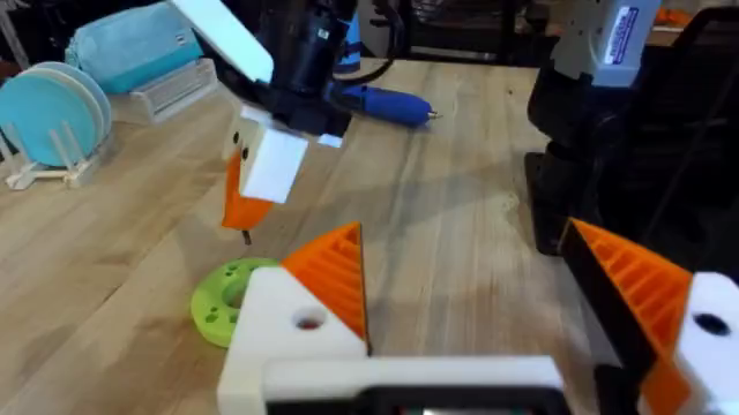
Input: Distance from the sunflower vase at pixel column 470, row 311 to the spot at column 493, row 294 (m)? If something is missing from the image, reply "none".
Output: none
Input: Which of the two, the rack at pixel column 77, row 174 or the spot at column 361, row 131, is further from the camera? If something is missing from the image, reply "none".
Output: spot at column 361, row 131
